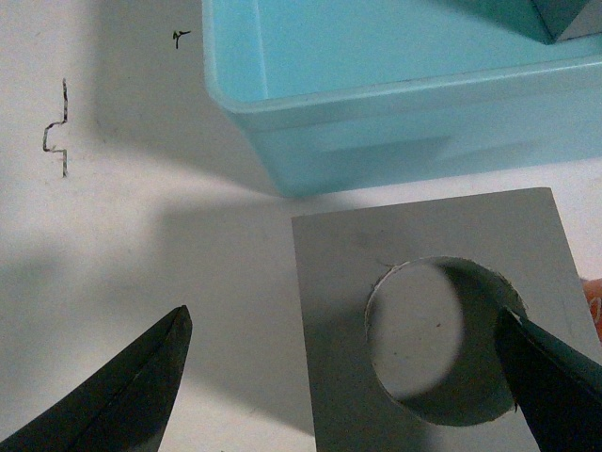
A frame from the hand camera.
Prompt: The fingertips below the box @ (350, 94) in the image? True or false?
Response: True.

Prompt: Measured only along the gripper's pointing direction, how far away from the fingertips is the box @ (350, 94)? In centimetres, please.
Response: Estimated 4.2 cm.

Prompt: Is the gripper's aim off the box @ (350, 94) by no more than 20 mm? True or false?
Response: false

